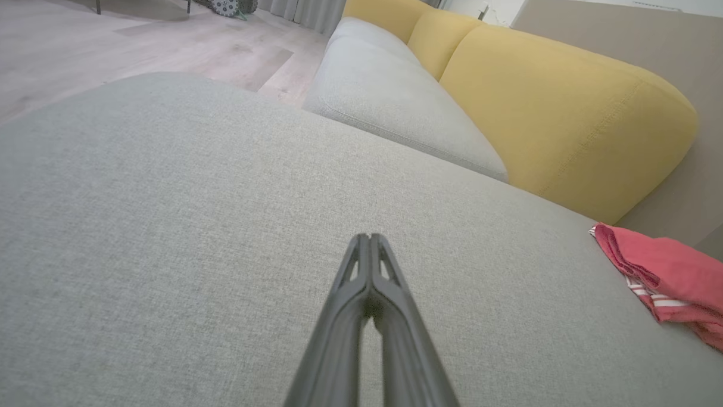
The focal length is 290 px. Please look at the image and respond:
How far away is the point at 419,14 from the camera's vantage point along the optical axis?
8.107 feet

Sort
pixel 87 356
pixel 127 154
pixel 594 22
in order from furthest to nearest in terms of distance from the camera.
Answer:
1. pixel 594 22
2. pixel 127 154
3. pixel 87 356

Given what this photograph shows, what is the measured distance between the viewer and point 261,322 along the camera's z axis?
0.618ft

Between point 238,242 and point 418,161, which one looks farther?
point 418,161

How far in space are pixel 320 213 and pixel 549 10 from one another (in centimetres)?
177.2

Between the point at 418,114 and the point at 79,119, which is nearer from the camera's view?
the point at 79,119

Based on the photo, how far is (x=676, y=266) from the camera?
1.316 ft

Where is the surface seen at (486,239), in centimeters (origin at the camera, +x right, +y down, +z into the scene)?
(14.9, 4.3, 34.4)

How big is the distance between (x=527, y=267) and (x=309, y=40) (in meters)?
3.068

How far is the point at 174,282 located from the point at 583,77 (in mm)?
940

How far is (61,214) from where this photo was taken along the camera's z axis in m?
0.194

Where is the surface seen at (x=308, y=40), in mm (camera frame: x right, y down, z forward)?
(-498, -1545, 2820)

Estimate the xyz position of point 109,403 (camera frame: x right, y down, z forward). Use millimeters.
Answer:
(-127, 100, 137)

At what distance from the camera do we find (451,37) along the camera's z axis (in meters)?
1.620

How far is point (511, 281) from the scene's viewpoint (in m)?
0.302

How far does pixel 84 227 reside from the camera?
0.192 meters

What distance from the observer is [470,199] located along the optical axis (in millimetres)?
413

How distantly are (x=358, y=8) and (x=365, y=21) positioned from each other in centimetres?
11.1

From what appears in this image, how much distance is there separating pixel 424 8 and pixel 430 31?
2.176 ft

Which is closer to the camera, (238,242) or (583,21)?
(238,242)

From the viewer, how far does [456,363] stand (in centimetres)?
21.5

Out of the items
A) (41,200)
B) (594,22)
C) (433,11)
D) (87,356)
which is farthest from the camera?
(433,11)
